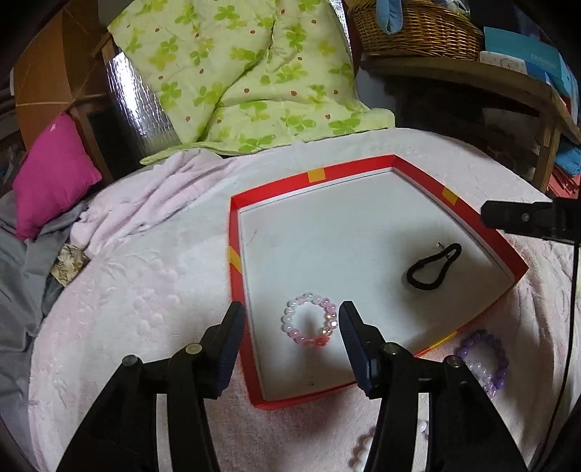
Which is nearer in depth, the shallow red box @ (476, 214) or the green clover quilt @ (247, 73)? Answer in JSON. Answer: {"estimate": "shallow red box"}
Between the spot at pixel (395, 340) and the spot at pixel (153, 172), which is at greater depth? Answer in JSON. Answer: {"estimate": "spot at pixel (153, 172)"}
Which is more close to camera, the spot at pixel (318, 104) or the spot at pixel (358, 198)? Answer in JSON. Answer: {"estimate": "spot at pixel (358, 198)"}
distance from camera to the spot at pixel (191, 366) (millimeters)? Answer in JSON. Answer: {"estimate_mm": 66}
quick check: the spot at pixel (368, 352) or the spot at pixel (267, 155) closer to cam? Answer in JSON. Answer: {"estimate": "spot at pixel (368, 352)"}
